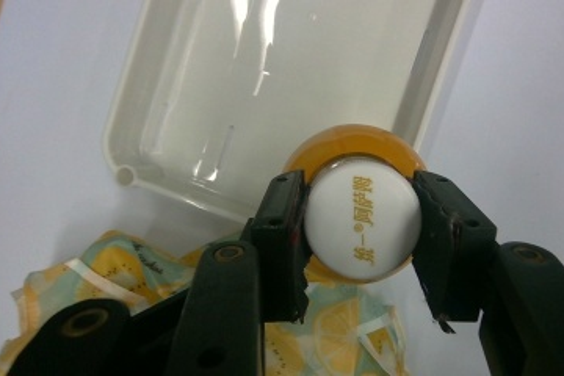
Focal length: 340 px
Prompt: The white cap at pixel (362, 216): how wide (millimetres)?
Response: 31 mm.

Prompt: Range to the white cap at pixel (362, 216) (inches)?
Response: 3.7 in.

